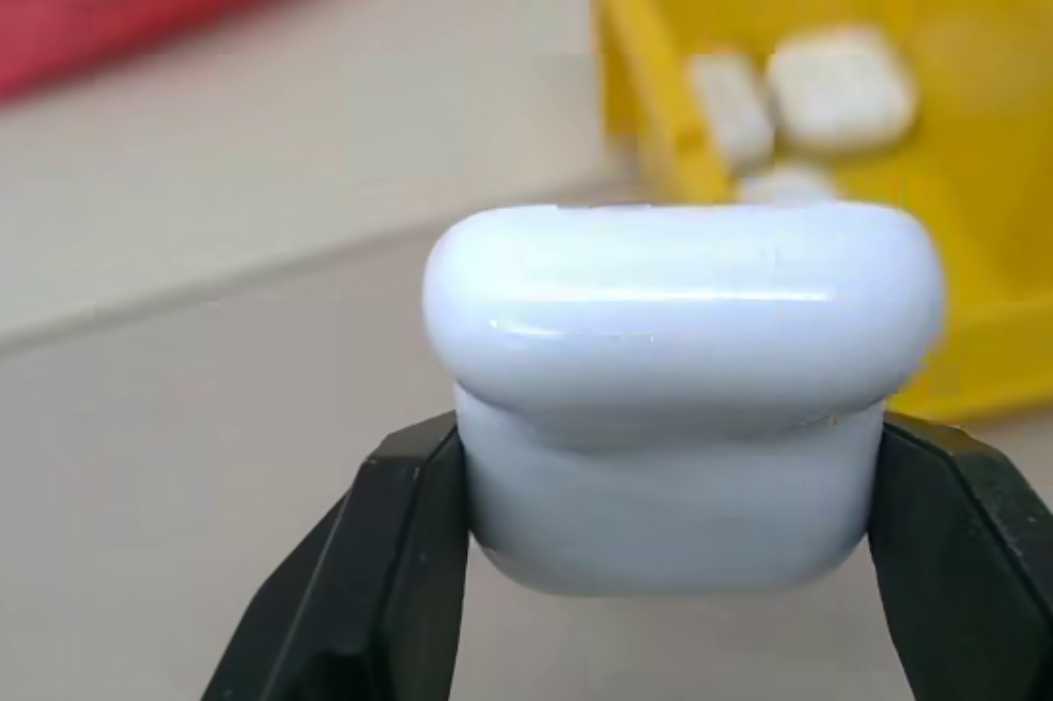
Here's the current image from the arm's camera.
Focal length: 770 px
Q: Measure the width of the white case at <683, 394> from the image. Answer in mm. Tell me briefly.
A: 45 mm, roughly.
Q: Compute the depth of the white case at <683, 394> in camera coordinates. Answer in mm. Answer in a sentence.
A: It's about 72 mm away.
